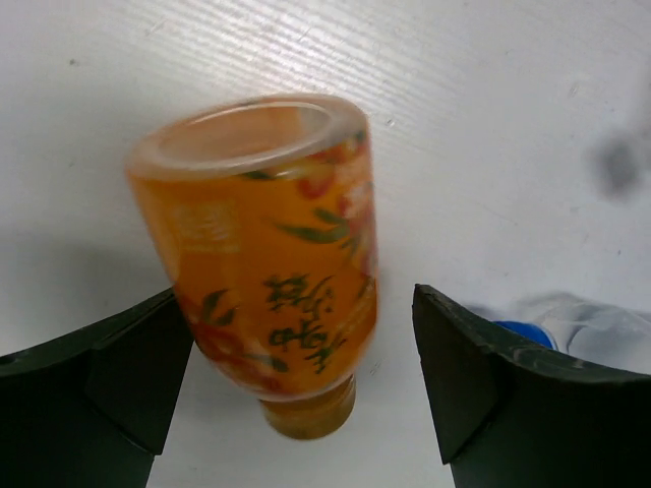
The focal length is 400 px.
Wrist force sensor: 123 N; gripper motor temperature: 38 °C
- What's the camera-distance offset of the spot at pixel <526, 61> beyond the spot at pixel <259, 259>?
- approximately 6.7 cm
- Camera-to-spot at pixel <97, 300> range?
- approximately 15.5 cm
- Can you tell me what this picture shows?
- A robot gripper's two black jaws are on either side of an orange bottle-like container with printed decoration on a pale grey surface, with part of a clear object with a blue part at the right.
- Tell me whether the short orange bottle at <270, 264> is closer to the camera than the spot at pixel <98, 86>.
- yes
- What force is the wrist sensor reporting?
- 123 N
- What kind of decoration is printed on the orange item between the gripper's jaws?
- Green leaves, reddish floral or fruit shapes, and dark stylised writing
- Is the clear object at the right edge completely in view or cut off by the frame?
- It is cut off by the right edge of the frame.
